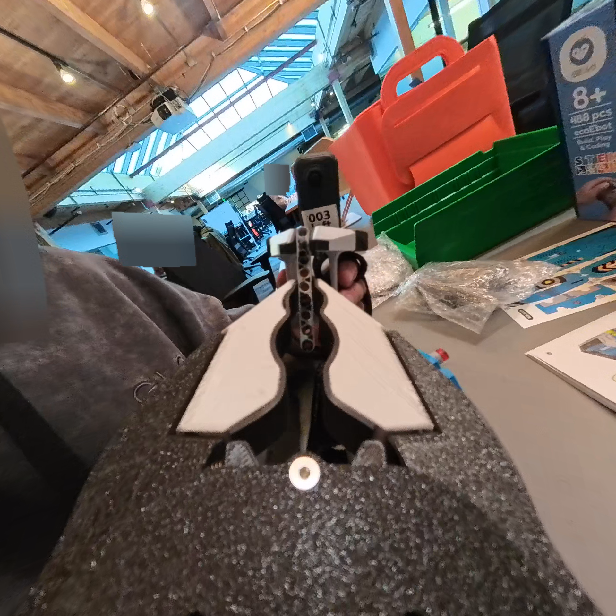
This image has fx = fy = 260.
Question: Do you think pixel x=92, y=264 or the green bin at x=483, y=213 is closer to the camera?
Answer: Should be pixel x=92, y=264.

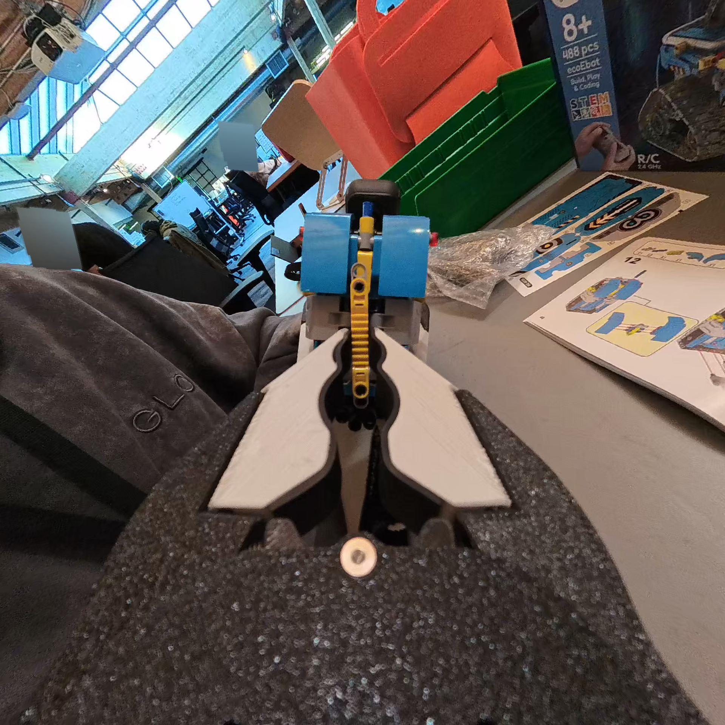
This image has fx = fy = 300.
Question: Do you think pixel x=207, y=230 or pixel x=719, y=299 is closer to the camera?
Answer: Should be pixel x=719, y=299.

